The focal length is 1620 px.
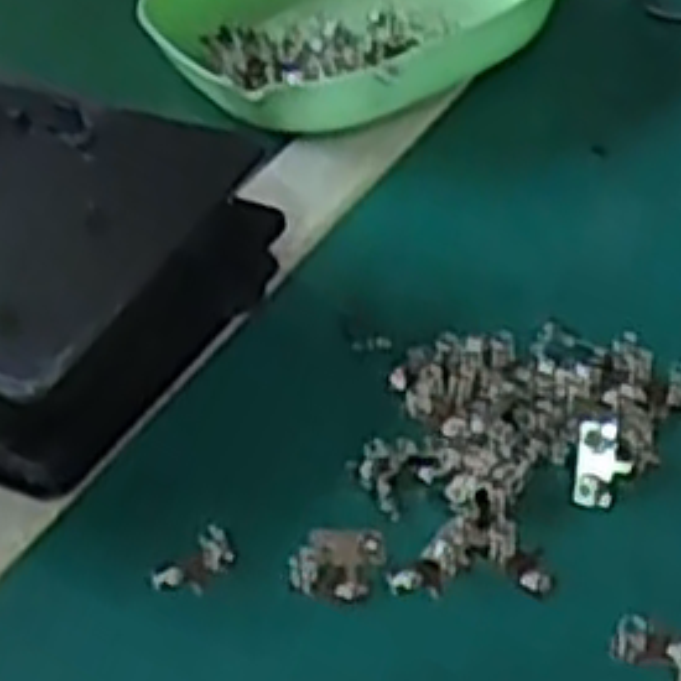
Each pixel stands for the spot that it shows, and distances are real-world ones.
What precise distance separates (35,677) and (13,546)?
0.04 meters

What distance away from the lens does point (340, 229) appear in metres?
0.51

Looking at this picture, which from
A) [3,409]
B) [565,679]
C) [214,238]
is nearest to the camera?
[565,679]

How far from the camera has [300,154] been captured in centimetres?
54.7

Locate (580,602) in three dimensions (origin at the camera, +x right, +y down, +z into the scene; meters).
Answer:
(0.059, 0.064, 0.398)

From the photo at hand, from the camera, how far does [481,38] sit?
0.54m

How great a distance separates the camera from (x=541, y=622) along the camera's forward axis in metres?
0.40

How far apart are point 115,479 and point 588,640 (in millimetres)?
136

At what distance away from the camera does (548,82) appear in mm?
563

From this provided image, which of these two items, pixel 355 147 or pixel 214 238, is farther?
pixel 355 147

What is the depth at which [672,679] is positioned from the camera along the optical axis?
37.9 centimetres

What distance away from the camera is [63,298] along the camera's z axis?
44.6 centimetres

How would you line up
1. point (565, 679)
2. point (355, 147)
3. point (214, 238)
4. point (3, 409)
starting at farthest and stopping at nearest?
1. point (355, 147)
2. point (214, 238)
3. point (3, 409)
4. point (565, 679)

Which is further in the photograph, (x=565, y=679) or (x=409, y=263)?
(x=409, y=263)

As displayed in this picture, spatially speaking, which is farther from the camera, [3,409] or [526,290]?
[526,290]

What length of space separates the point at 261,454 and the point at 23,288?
0.08 metres

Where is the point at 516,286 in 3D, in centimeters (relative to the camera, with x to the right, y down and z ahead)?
(5.3, -1.6, 48.7)

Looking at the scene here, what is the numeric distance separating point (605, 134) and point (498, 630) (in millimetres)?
204

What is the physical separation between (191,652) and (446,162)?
8.01 inches

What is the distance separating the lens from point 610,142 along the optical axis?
534 millimetres

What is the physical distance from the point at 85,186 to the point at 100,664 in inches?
5.63

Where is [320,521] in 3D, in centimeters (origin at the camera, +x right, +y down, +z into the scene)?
(-0.5, 4.6, 42.2)

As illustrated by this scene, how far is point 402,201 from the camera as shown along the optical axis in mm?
521
